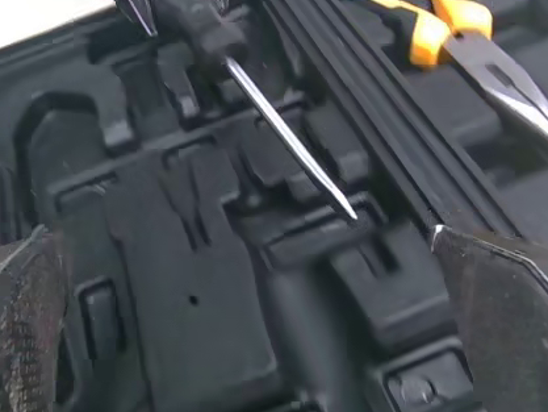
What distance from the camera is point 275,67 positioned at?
0.23 meters

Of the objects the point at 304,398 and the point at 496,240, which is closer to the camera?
the point at 496,240

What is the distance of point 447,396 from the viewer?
0.503 feet

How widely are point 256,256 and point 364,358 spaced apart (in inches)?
1.88

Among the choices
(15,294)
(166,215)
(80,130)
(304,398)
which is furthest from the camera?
(80,130)

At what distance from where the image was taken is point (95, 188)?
213mm

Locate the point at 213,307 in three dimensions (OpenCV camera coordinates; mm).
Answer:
(-20, 33, 167)

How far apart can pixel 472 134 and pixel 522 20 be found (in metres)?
0.07

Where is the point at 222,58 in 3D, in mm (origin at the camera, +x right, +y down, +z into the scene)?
(-18, -51, 178)

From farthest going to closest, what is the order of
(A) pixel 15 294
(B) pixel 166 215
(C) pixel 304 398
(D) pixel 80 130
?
(D) pixel 80 130, (B) pixel 166 215, (C) pixel 304 398, (A) pixel 15 294

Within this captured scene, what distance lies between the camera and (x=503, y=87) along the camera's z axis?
0.19 meters

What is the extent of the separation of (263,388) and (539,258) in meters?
0.10

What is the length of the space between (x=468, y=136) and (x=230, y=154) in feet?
0.28

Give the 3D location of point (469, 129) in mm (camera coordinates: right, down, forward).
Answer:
(69, -27, 191)

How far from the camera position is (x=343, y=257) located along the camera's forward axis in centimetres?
17.1

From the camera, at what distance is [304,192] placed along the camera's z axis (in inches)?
7.42

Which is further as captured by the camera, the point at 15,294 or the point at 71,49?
the point at 71,49

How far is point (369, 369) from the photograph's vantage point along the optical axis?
0.16m

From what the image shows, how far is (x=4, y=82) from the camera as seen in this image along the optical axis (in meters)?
0.24

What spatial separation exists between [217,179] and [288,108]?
46 millimetres

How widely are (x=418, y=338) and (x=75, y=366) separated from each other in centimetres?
11.0

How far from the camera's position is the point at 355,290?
0.16m

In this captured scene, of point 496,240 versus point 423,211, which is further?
point 423,211
